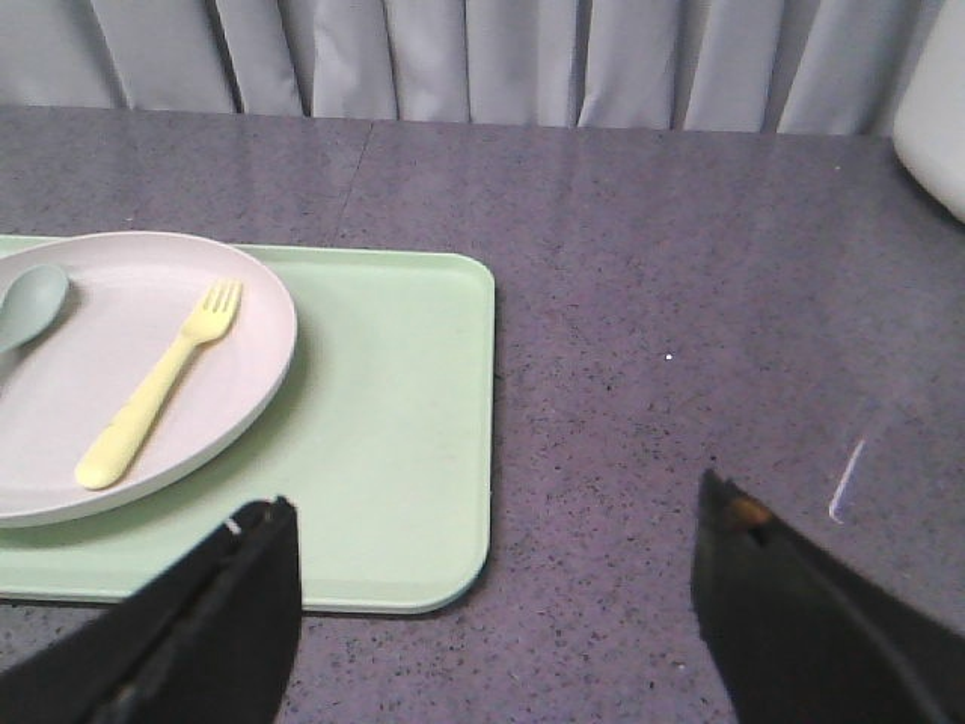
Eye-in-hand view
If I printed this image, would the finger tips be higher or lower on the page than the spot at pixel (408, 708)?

higher

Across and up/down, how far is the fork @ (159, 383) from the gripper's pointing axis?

left 18.3 centimetres and down 9.6 centimetres

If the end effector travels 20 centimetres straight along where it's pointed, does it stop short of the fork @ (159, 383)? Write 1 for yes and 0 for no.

1

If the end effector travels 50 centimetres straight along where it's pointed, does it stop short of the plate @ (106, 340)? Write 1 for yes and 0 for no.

0

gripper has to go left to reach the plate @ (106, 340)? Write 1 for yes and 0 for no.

1

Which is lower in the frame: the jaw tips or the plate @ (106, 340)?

the jaw tips

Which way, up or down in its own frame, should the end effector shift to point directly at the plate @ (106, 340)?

down

